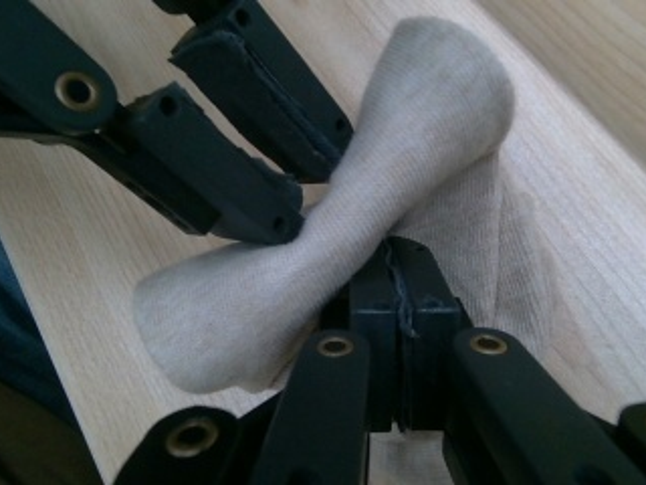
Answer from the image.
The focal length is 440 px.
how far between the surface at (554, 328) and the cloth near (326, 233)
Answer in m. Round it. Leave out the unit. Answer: 0.07
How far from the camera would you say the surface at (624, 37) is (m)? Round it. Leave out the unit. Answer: 0.12
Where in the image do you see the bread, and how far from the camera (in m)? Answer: can't see any bread
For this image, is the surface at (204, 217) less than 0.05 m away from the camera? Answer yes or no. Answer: no
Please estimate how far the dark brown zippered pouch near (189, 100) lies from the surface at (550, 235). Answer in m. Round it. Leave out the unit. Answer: dark brown zippered pouch not visible
